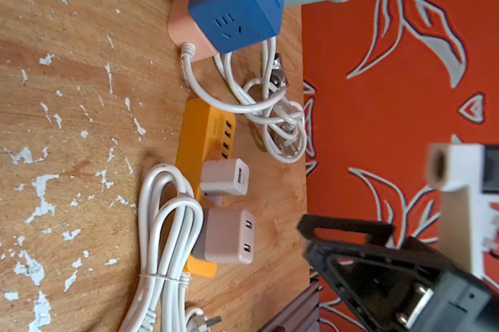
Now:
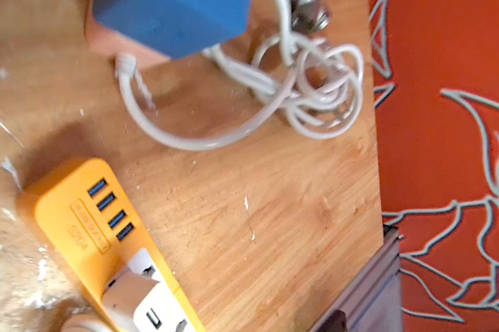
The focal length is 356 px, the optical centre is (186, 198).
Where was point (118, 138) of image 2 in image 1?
[167, 92]
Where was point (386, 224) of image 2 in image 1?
[309, 276]
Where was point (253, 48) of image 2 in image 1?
[245, 80]
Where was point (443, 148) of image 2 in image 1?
[351, 211]
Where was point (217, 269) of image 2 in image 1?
hidden
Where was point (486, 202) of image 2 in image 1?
hidden
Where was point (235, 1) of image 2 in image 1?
[271, 11]
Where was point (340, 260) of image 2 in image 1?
[282, 280]
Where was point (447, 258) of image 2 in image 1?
hidden
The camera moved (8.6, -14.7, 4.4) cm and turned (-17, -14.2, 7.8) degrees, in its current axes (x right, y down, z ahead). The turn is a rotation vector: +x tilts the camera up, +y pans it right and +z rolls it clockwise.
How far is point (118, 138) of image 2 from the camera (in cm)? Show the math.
Same point in image 1: (167, 92)
Lens distortion: small, but non-square pixels can throw off triangulation
Estimated depth ≈ 24.2 cm
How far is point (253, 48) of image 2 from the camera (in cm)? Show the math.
Same point in image 1: (245, 80)
Lens distortion: small, but non-square pixels can throw off triangulation
Estimated depth ≈ 32.1 cm
